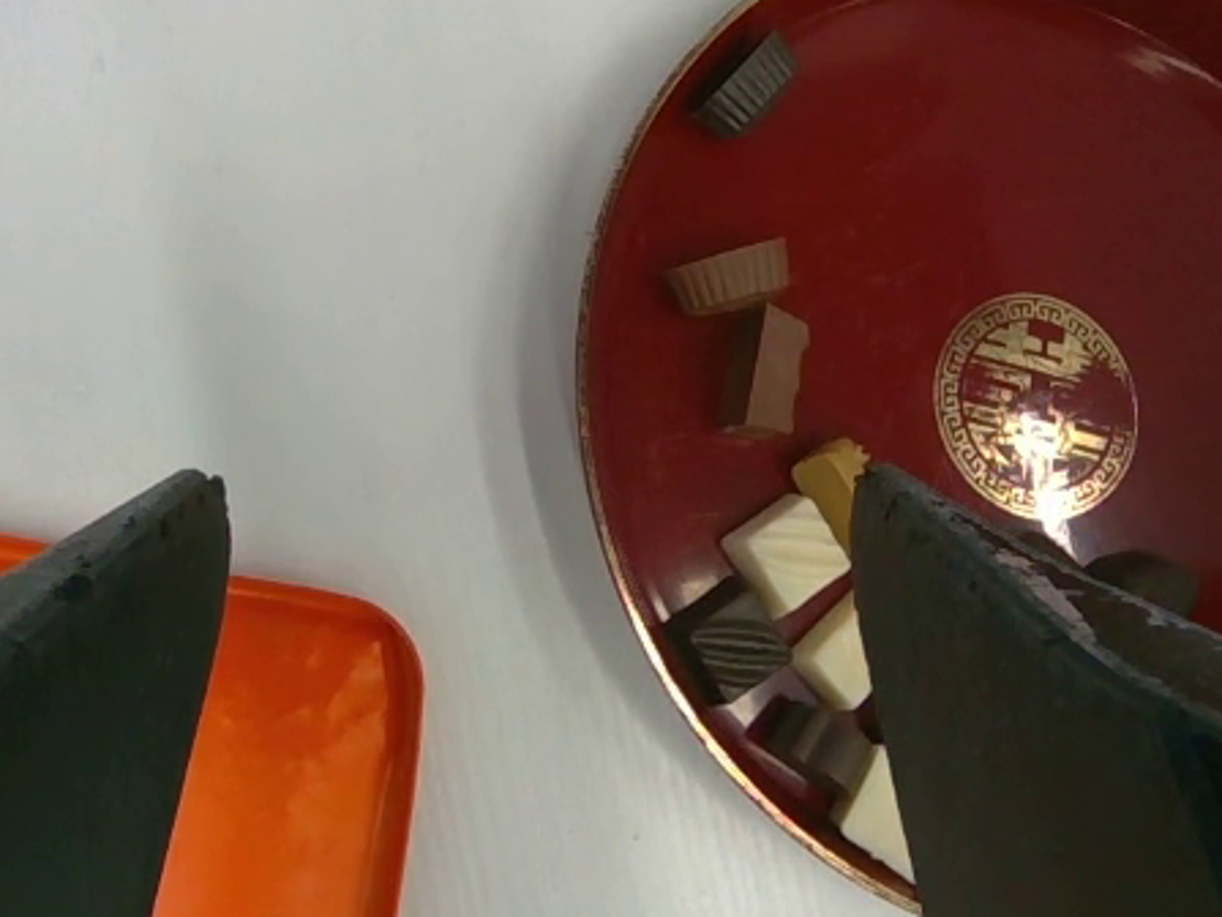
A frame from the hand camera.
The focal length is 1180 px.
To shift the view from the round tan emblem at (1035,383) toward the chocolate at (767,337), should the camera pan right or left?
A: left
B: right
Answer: A
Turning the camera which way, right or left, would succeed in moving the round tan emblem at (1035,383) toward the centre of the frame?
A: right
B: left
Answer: A
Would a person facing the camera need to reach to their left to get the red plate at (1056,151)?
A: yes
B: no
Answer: A
